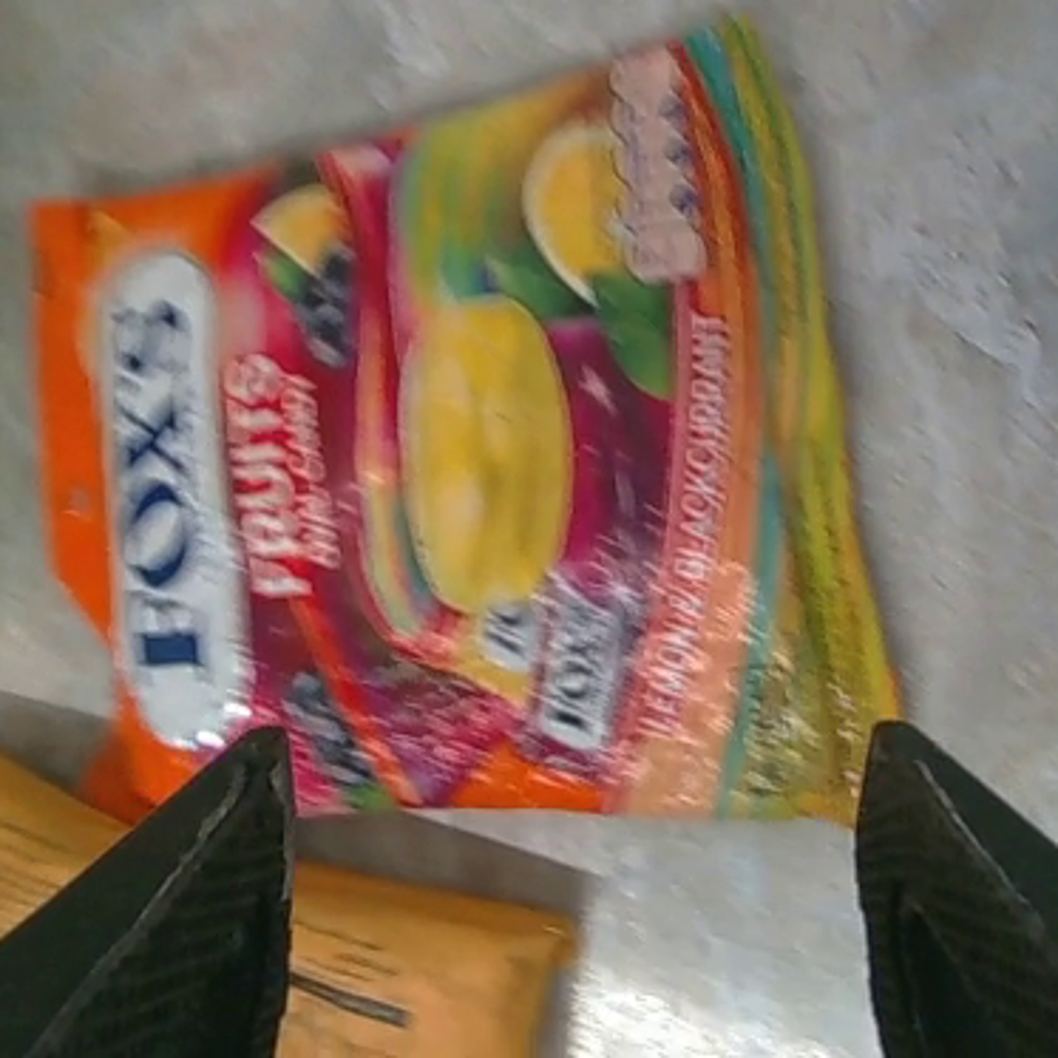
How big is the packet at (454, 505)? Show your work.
True size ≈ 12.3 cm
Endpoints: (391, 133), (506, 806)
Size in the image = sqrt((506 - 391)^2 + (806 - 133)^2) = 683 px
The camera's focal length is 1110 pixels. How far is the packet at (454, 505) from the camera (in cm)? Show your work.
Distance from the camera = focal length * true size / size in the image = 1110 * 12.3 / 683 = 20.0 cm
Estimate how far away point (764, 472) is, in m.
0.18
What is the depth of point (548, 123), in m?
0.20
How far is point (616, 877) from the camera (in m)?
0.20
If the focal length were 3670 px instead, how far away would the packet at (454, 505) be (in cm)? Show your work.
Distance from the camera = focal length * true size / size in the image = 3670 * 12.3 / 683 = 66.1 cm
